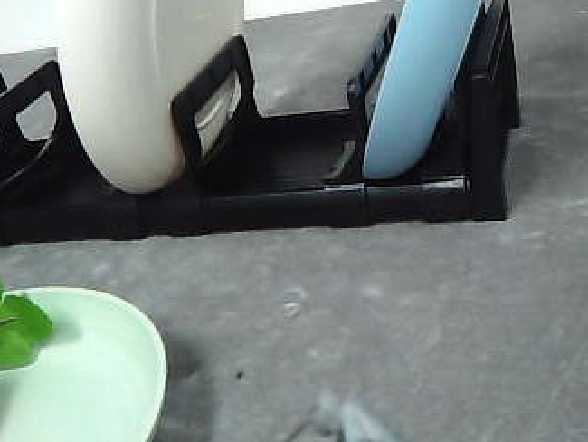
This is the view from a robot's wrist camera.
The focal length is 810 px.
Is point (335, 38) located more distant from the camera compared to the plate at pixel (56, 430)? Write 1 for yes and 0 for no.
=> 1
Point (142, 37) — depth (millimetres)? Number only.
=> 401
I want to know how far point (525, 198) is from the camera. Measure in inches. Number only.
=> 16.1
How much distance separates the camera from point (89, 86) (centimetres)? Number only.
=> 39.3
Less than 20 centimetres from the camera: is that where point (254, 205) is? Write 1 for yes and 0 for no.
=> 0
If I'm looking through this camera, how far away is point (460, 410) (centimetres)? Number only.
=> 29.5
